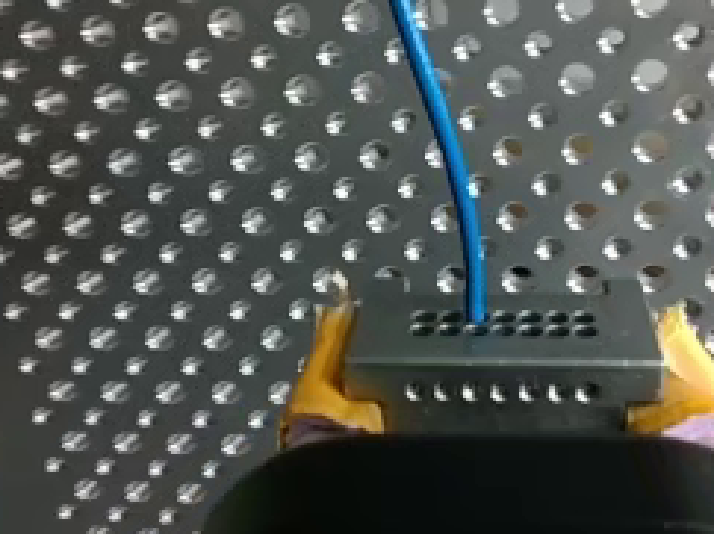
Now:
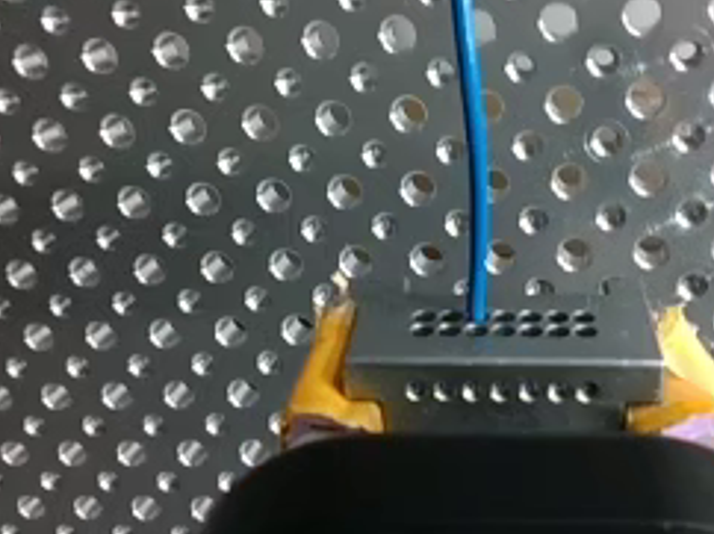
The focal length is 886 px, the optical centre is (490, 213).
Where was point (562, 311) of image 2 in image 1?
on the gripper
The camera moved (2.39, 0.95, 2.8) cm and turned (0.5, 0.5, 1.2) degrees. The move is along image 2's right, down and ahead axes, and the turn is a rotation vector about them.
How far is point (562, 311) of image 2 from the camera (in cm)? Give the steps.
Same point in image 1: it moves with the camera, so can't triangulate
Depth by eye ≈ 12.3 cm
